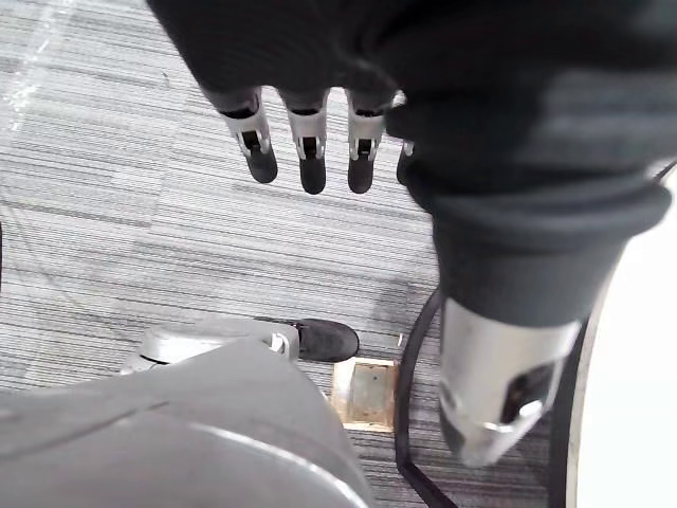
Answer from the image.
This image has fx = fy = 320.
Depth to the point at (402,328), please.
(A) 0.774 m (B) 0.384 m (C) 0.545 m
(C) 0.545 m
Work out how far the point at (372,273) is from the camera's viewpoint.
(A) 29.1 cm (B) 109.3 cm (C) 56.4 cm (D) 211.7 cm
(C) 56.4 cm
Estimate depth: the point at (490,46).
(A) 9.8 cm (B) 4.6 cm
(B) 4.6 cm
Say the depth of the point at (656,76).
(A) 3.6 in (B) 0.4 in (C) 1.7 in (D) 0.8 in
(C) 1.7 in
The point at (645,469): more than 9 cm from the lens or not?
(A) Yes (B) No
(A) Yes
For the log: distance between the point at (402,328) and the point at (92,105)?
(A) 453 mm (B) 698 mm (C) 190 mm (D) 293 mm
(B) 698 mm
